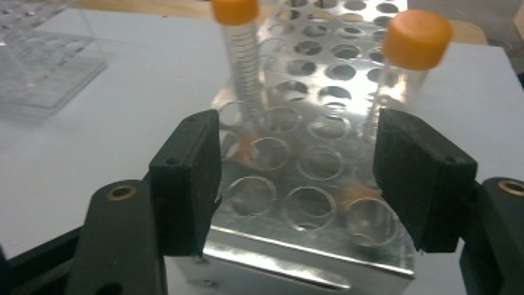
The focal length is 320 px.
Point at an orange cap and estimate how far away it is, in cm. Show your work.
Location: (418, 35)
Edge pixels: (387, 32), (445, 46)
Size in pixels = sqrt((445 - 387)**2 + (46 - 32)**2) = 60 px
Actual size ~ 1.9 cm
Distance = focal length * actual size / size in pixels = 320 * 1.9 / 60 = 10.1 cm
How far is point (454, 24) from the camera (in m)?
0.416
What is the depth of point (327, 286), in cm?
12.8
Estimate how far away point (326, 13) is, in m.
0.240
